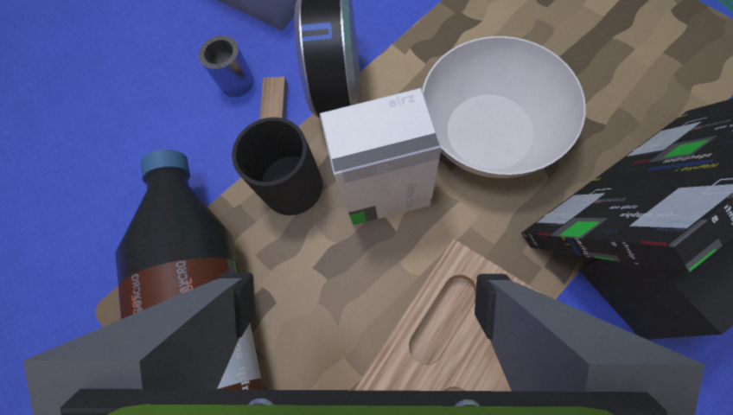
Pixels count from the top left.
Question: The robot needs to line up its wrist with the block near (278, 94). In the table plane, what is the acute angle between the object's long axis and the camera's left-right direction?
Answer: About 90 deg

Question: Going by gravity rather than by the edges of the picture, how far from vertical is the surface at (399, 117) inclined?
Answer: About 90 deg

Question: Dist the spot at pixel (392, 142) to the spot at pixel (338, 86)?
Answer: About 7.5 centimetres

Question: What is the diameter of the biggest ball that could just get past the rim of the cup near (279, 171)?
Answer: About 4.2 centimetres

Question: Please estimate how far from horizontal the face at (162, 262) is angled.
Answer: About 11 deg

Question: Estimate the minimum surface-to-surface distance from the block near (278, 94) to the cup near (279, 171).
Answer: About 2.4 centimetres

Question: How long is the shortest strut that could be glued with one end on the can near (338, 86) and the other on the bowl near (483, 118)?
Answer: About 4.3 centimetres

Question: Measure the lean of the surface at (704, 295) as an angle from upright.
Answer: About 90 deg

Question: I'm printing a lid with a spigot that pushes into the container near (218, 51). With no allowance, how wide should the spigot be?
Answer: About 2.2 centimetres

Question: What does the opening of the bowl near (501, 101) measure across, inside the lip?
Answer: About 10.4 centimetres

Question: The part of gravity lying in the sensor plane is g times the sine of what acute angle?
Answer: About 20 deg

